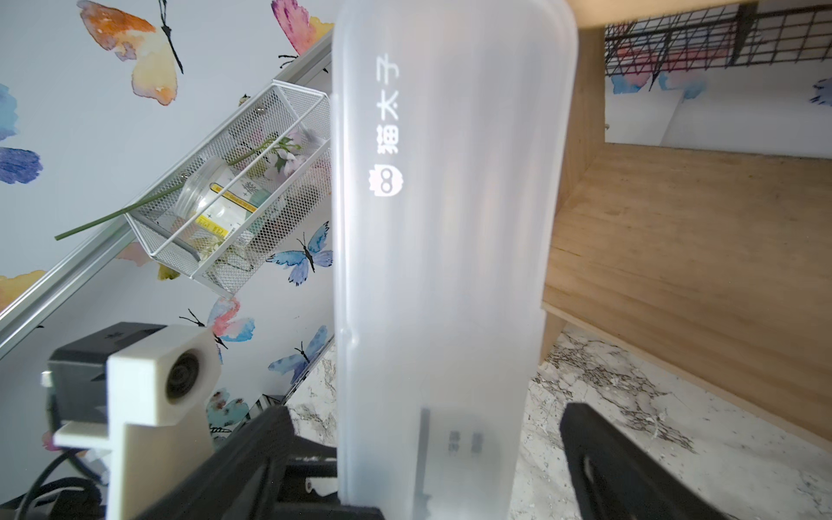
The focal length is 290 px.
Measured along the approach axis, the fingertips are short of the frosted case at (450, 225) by 1.0 inches.
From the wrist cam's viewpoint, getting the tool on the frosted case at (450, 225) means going up.
